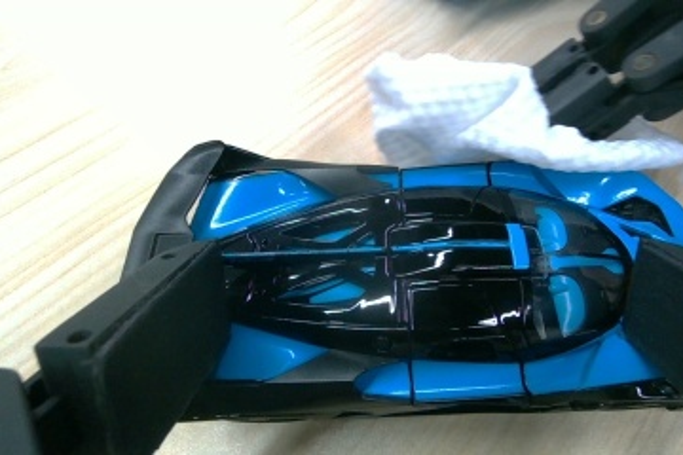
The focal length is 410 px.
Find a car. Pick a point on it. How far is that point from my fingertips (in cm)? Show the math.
Where the fingertips would meet: pixel (420, 255), depth ≈ 11.4 cm
Car: pixel (427, 279), depth ≈ 8.5 cm
Forward = object depth - fingertip depth = 8.5 - 11.4 = -2.9 cm
Right of the fingertips ≈ -0.1 cm
Down from the fingertips ≈ 0.3 cm
Straight-line distance = √(forward² + right² + down²) = √((-2.9)² + (-0.1)² + 0.3²) = 2.9 cm
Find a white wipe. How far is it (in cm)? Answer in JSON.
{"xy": [460, 109], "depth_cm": 10.6}
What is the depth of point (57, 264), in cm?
13.2
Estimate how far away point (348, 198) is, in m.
0.097
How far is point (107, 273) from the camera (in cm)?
13.0
